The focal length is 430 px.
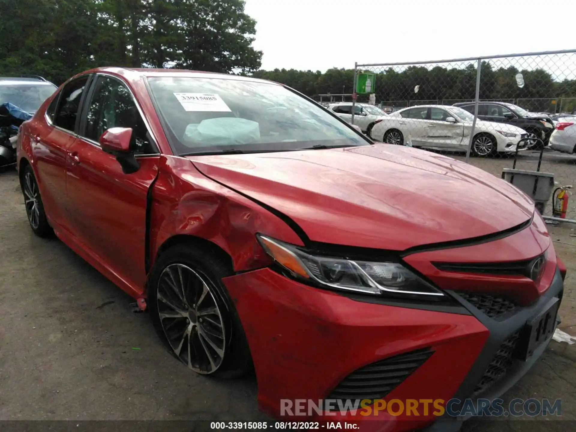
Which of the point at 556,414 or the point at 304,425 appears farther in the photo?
the point at 556,414

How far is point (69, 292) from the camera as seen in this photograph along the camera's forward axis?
3.12 m

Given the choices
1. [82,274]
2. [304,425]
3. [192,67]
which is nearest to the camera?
[304,425]

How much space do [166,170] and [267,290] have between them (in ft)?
3.01

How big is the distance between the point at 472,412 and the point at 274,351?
0.73 meters

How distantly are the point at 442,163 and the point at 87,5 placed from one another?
31.2m

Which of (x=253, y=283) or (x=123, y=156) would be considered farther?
(x=123, y=156)

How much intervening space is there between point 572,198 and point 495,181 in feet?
18.5

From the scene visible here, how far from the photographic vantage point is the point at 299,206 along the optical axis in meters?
1.63

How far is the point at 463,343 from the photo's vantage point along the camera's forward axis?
1.40 meters

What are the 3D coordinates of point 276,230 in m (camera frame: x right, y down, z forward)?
(-0.04, 0.05, 1.56)

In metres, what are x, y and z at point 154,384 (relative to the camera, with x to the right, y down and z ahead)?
(-0.67, 0.84, 2.16)

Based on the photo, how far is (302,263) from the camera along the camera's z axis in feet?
4.89

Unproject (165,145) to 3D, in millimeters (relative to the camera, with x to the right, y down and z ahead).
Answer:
(-631, -366, 2225)

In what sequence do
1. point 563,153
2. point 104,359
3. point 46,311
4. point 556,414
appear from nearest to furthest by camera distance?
point 556,414 < point 104,359 < point 46,311 < point 563,153

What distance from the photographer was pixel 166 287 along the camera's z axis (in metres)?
2.16

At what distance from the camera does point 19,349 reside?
2.45 m

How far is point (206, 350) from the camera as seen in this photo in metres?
2.03

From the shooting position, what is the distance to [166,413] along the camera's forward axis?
1.96 m

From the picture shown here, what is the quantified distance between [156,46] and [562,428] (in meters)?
37.8

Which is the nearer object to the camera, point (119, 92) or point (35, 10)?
point (119, 92)

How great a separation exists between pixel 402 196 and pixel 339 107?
15740 mm

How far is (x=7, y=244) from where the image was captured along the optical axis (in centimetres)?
407
